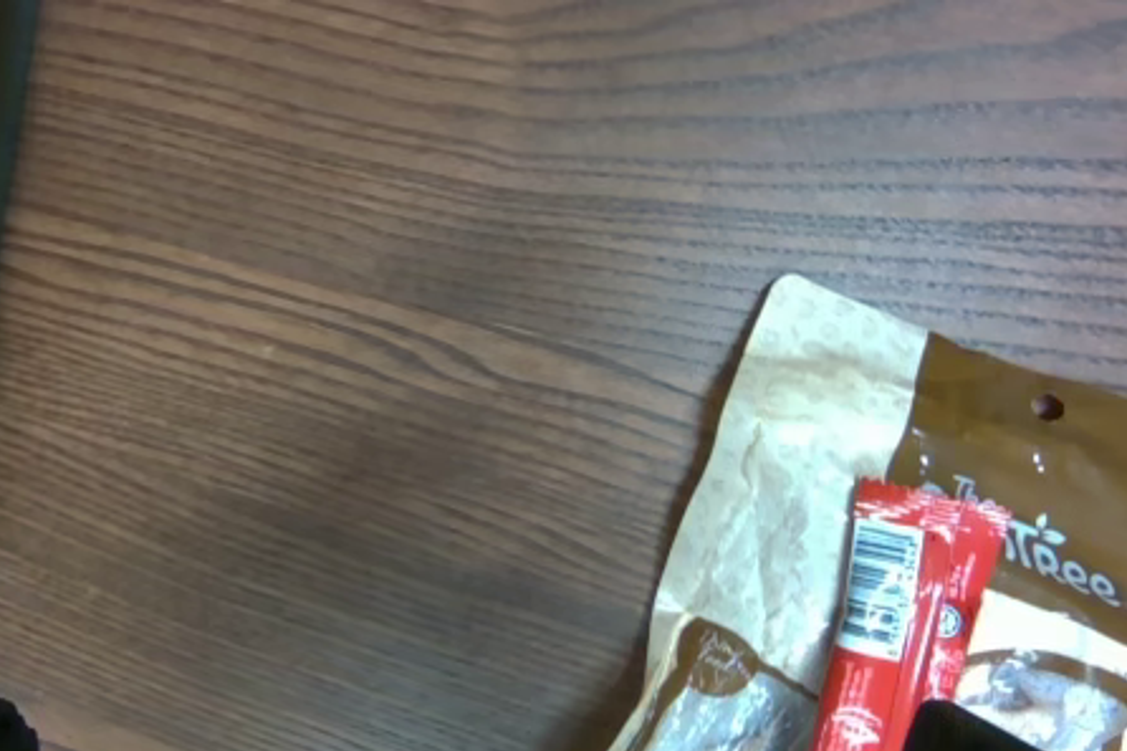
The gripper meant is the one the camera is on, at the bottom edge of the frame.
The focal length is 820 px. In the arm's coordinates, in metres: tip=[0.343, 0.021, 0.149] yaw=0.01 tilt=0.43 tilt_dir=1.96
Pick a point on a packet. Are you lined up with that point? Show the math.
Packet: pixel (1115, 618)
Going straight down, the gripper lands at: (535, 540)
Error right in the image ≈ 0.148 m
Error up in the image ≈ -0.010 m
Image right, in the arm's axes = (cos(yaw), sin(yaw)) = (cos(0.01), sin(0.01)) = (1.000, 0.010)
Image up, in the arm's axes = (-sin(yaw), cos(yaw)) = (-0.010, 1.000)
Move = error right × image right + error up × image up = 0.148 × (1.000, 0.010) + (-0.010) × (-0.010, 1.000) = (0.148, -0.009) m
Target = tip + move = (0.343, 0.021) + (0.148, -0.009) = (0.491, 0.012) m
Length of the move = √(0.148² + (-0.009)²) = 0.148 m
Lined up (within 0.02 m)? 0.148 ≥ 0.02, so no
